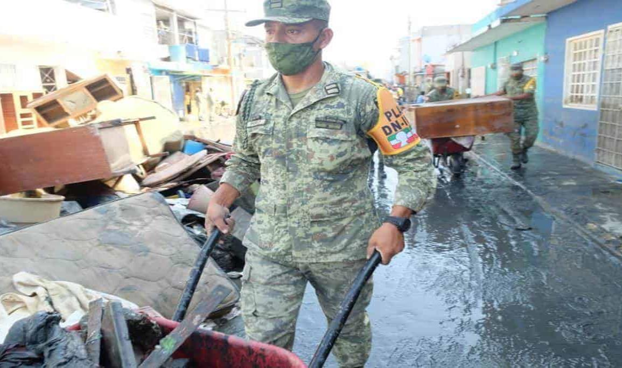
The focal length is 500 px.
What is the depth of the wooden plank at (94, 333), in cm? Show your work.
Edges: (101, 298), (95, 367)
Real size: about 23.1 cm
Size in the image = sqrt((101 - 95)^2 + (367 - 298)^2) = 69 px
Depth = focal length * real size / size in the image = 500 * 23.1 / 69 = 167.4 cm
